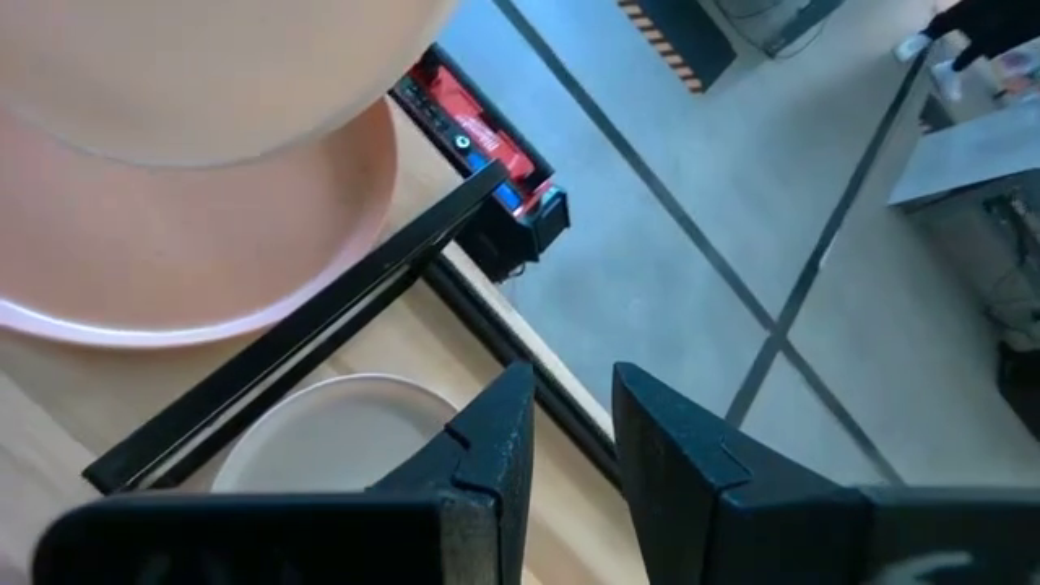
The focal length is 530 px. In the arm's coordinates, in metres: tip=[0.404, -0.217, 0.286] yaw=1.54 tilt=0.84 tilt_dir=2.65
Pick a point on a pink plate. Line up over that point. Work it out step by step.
Pink plate: pixel (160, 259)
Spot straight below the gripper: (352, 460)
Gap right in the picture ≈ -0.106 m
Gap up in the picture ≈ 0.065 m
Picture right, in the arm's axes = (cos(yaw), sin(yaw)) = (cos(1.54), sin(1.54)) = (0.031, 1.000)
Picture up, in the arm's axes = (-sin(yaw), cos(yaw)) = (-1.000, 0.031)
Move = gap right × picture right + gap up × picture up = -0.106 × (0.031, 1.000) + 0.065 × (-1.000, 0.031) = (-0.068, -0.104) m
New position = tip + move = (0.404, -0.217) + (-0.068, -0.104) = (0.336, -0.321) m
Distance to move = √((-0.068)² + (-0.104)²) = 0.124 m
Lined up before moving (within 0.02 m)? 0.124 ≥ 0.02, so no
